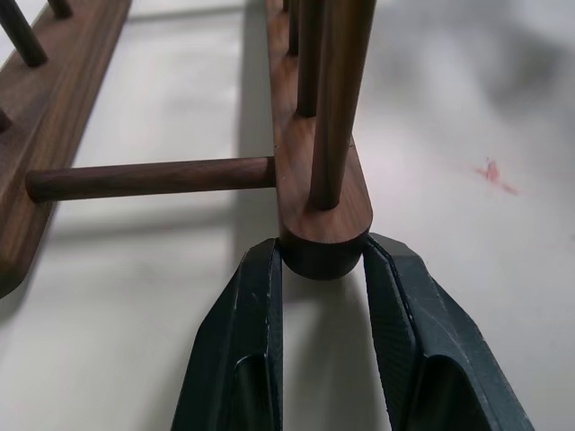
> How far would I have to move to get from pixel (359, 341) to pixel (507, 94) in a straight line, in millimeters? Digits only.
131
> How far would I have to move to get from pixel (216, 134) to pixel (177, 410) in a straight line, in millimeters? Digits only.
115
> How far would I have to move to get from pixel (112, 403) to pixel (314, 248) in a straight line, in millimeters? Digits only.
67
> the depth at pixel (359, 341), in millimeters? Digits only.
97
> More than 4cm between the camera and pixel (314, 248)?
yes
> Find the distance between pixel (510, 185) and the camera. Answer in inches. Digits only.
5
